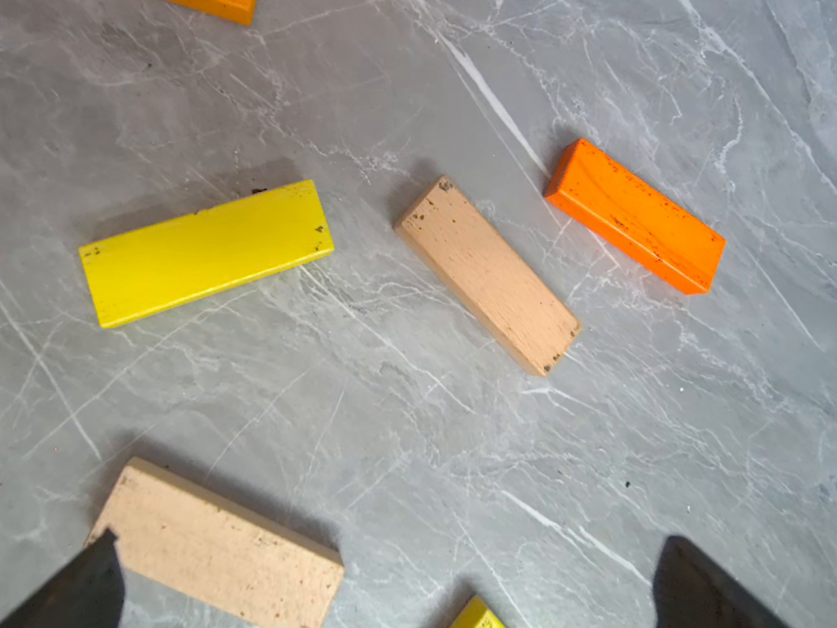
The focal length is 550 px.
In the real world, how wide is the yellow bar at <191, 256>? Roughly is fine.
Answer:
3 centimetres
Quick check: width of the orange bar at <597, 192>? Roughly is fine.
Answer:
3 centimetres
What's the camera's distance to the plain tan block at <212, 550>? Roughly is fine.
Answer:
20 centimetres
